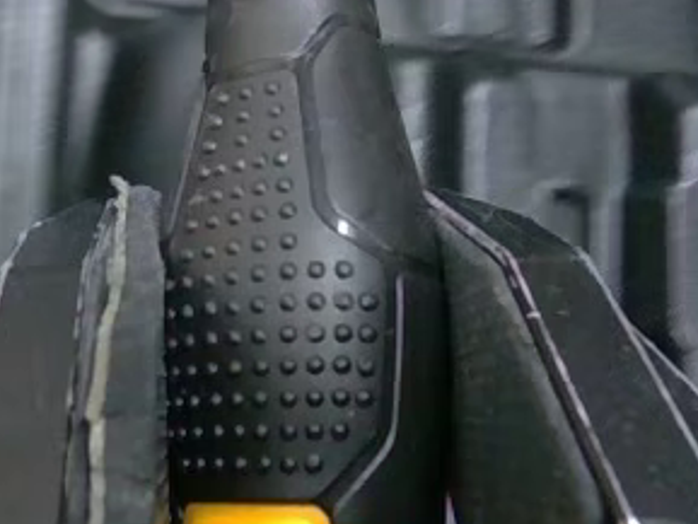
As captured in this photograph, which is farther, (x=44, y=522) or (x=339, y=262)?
(x=339, y=262)

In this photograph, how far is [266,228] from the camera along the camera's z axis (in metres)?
0.079

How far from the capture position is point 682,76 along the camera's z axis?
0.147 meters

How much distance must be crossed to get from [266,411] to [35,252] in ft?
0.074

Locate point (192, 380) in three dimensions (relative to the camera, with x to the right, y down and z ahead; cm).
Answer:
(-1.3, 1.0, 7.9)

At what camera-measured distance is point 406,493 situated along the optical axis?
2.96 inches

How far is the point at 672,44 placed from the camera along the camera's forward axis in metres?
0.146

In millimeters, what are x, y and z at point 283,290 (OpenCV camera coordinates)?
(-5, 2, 78)

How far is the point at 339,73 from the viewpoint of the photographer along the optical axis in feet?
0.270

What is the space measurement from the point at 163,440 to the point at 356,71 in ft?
0.123

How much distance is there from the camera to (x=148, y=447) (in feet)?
0.195

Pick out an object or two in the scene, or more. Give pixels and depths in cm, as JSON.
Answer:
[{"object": "black screwdriver", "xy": [293, 334], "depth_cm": 7.7}]

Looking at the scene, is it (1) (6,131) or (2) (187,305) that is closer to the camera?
(2) (187,305)

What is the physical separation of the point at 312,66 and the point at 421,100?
5.5 cm

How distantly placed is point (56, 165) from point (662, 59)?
9.1cm

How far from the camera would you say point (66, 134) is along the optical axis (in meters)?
0.113

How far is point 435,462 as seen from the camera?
0.077m
